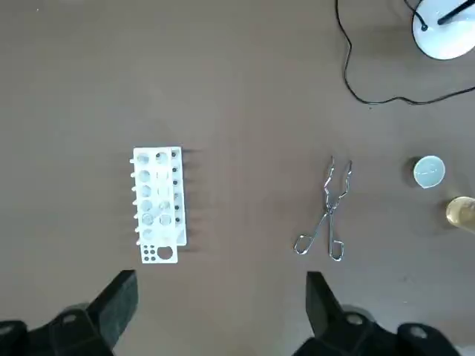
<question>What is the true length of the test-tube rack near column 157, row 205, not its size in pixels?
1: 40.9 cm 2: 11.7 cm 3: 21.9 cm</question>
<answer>3: 21.9 cm</answer>
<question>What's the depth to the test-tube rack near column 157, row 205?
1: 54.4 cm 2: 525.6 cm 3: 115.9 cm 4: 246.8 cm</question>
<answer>1: 54.4 cm</answer>
